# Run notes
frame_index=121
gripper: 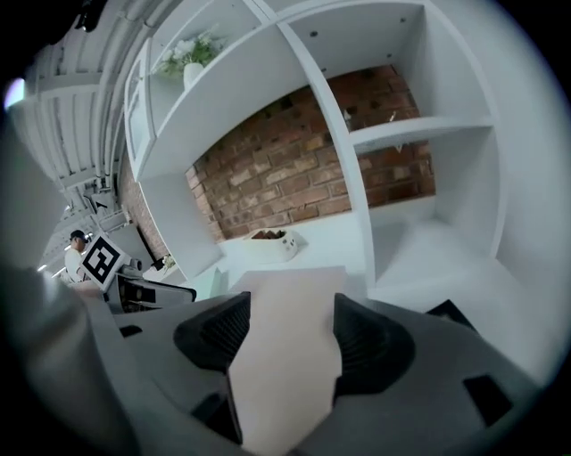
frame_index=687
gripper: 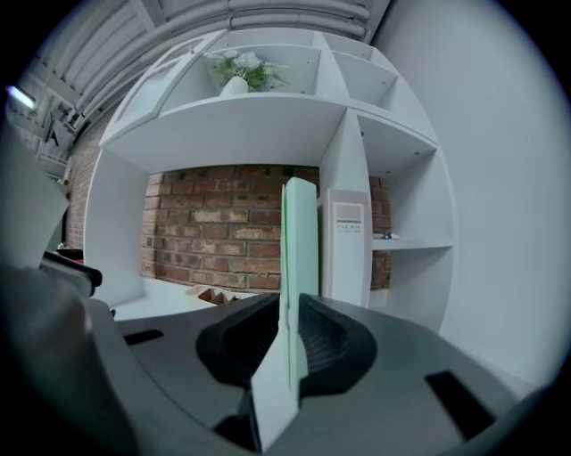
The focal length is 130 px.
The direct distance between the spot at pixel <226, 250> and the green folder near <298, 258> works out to forty-two centimetres.
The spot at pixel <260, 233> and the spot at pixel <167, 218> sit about forty-two centimetres from each other.
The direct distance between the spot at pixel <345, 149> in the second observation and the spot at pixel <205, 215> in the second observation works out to fifty centimetres.
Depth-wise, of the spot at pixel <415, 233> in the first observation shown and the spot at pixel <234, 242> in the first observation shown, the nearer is the spot at pixel <415, 233> in the first observation shown.
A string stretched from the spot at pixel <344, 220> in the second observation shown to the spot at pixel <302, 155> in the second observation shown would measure thirty centimetres.
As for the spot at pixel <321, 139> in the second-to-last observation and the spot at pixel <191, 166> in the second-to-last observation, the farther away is the spot at pixel <191, 166> in the second-to-last observation.
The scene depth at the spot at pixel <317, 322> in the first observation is fourteen centimetres.
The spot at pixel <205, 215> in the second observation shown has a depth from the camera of forty-six centimetres.
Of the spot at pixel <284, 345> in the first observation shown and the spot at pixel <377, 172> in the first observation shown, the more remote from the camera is the spot at pixel <377, 172> in the first observation shown.
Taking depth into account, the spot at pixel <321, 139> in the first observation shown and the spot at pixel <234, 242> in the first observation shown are fifty-six centimetres apart.
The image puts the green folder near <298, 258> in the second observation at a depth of eleven centimetres.
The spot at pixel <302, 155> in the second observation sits thirty-seven centimetres from the camera.
